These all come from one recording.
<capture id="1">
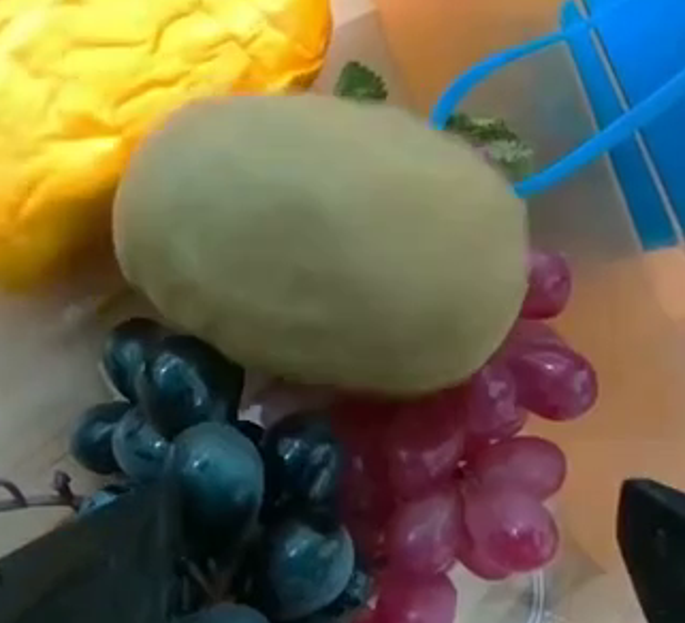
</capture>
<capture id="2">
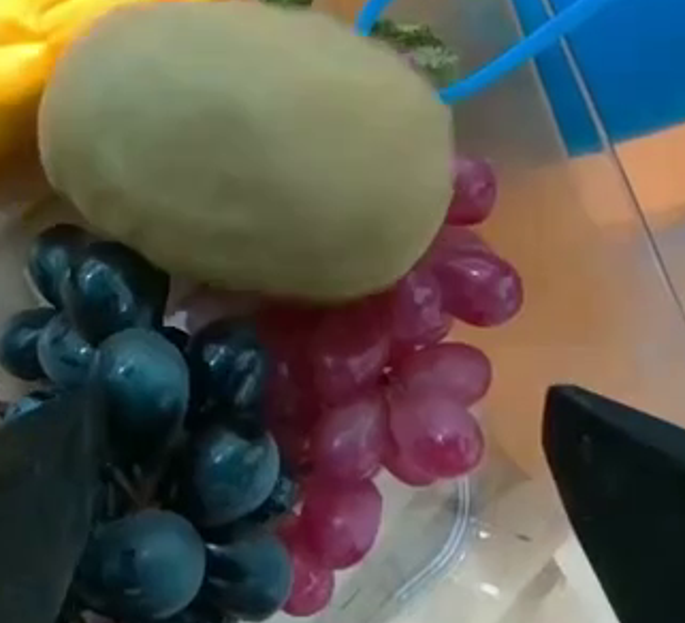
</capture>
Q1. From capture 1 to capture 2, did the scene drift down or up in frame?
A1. Up

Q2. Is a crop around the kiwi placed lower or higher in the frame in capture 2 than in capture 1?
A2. Higher

